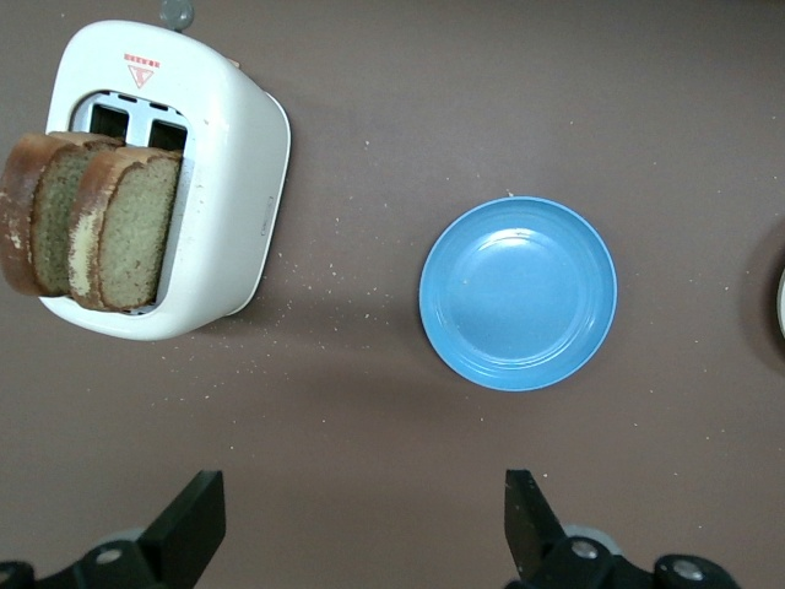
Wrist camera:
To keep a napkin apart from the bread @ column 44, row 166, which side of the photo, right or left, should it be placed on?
right

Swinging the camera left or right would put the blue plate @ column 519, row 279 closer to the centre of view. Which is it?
right

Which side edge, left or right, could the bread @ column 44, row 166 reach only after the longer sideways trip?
right

